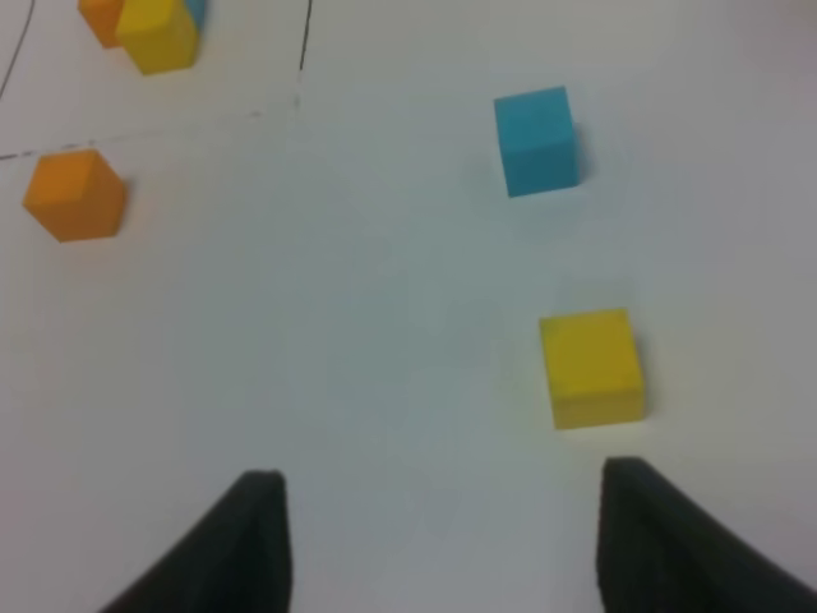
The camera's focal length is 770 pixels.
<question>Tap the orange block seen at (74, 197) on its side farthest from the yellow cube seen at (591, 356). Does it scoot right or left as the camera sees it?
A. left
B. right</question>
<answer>B</answer>
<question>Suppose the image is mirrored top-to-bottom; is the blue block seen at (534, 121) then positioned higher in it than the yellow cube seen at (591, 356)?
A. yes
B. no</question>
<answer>B</answer>
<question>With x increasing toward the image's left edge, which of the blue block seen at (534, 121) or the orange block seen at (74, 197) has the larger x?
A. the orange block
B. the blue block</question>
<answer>A</answer>
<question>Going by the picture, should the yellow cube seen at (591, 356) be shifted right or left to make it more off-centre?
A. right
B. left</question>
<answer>A</answer>
